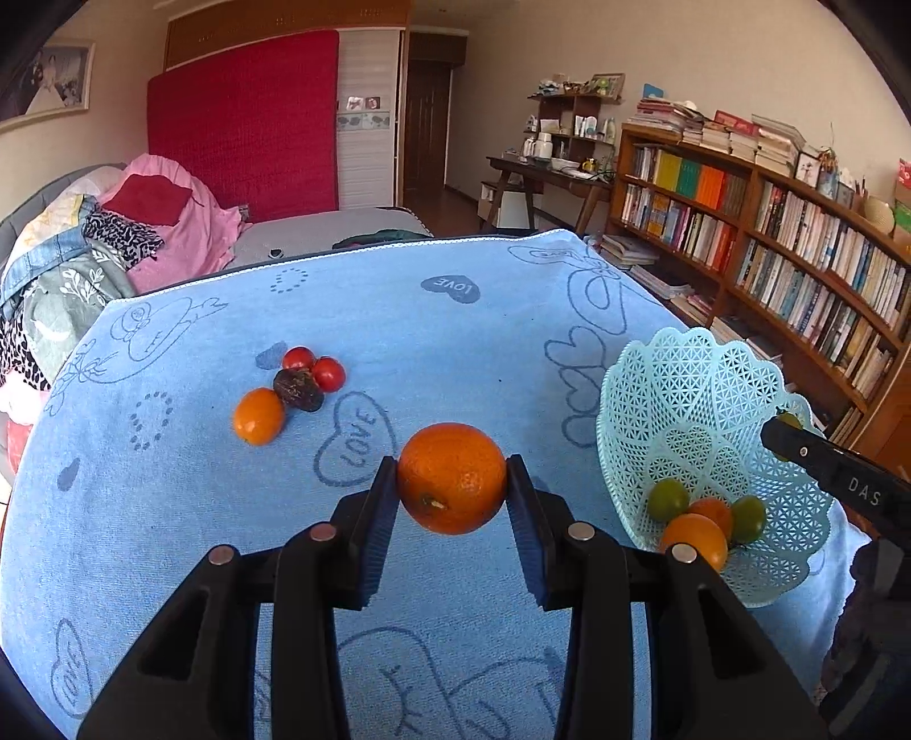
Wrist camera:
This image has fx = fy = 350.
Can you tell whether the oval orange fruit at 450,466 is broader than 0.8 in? yes
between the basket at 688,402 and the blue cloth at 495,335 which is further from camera the blue cloth
